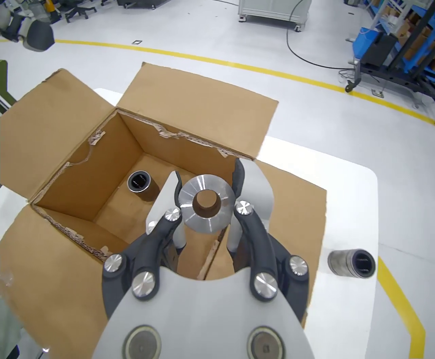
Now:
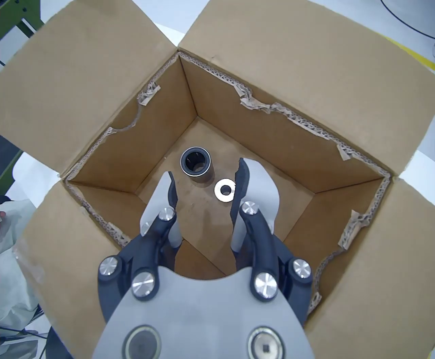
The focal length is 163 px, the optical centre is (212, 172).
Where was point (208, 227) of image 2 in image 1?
hidden
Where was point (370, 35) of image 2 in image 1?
[227, 84]
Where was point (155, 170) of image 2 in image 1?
[110, 199]
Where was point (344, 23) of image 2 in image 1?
[212, 81]
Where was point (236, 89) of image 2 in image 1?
[155, 127]
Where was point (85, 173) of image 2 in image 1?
[49, 198]
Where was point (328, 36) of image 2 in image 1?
[203, 90]
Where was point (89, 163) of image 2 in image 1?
[51, 189]
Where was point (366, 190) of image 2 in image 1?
hidden
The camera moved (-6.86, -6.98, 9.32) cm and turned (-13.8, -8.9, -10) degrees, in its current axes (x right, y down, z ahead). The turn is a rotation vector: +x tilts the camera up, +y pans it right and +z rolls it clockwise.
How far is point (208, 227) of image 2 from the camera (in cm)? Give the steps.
Match in image 1: hidden, so can't triangulate
Estimated depth ≈ 30.3 cm
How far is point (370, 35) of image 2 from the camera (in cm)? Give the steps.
Match in image 1: (227, 84)
Lens distortion: too large to triangulate
Estimated depth ≈ 15.2 cm
